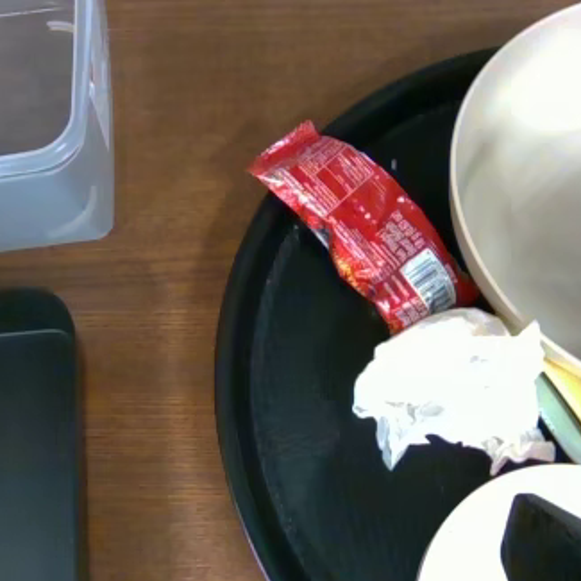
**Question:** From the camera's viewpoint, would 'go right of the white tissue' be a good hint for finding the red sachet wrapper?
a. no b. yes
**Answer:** a.

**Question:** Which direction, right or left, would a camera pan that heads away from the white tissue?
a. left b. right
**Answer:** a.

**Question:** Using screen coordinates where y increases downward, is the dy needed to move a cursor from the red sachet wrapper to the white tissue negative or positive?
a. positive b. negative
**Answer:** a.

